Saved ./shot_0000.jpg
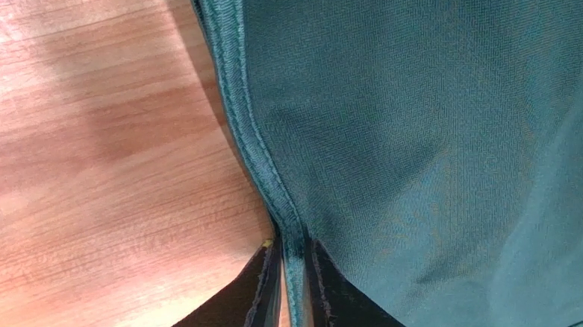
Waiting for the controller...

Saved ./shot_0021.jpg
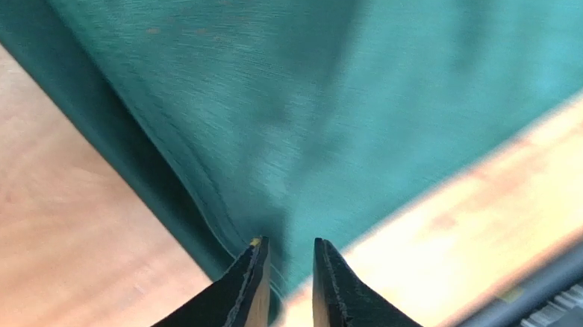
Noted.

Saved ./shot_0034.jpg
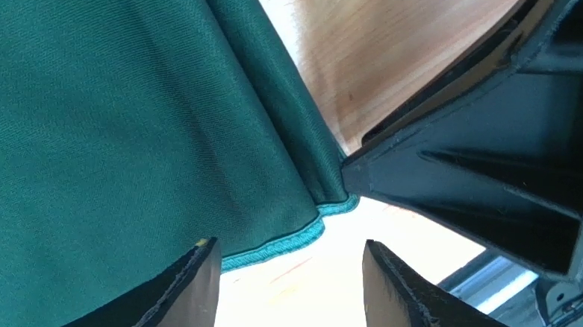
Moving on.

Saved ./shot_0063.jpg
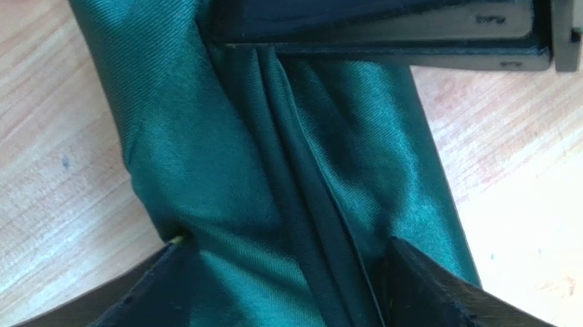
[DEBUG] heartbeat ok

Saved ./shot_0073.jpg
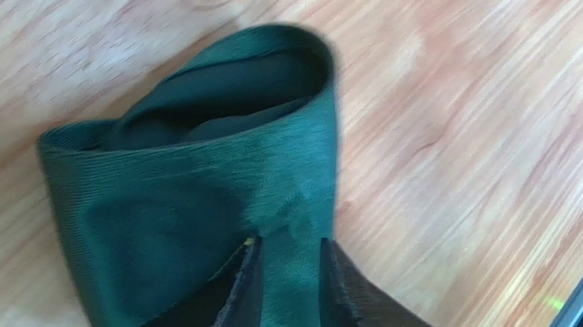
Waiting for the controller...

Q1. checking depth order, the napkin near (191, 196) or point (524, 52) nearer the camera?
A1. The napkin near (191, 196).

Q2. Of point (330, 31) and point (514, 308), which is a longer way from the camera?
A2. Point (514, 308).

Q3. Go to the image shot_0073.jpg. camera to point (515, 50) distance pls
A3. 9.6 inches.

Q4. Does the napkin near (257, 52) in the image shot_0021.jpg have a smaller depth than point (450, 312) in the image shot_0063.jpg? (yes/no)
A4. No.

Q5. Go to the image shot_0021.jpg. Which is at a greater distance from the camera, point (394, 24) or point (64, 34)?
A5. Point (394, 24).

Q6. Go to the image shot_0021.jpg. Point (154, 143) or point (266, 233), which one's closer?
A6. Point (154, 143).

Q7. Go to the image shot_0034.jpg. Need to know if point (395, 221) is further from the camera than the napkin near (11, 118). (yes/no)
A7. Yes.

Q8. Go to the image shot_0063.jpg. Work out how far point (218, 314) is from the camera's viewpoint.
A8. 6.1 inches.

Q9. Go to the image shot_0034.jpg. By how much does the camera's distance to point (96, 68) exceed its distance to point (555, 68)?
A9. 1.6 inches.

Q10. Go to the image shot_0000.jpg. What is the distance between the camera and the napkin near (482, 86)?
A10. 5.7 inches.

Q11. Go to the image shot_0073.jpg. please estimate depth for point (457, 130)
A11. 9.0 inches.

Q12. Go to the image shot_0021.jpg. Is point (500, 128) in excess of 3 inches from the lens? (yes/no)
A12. Yes.

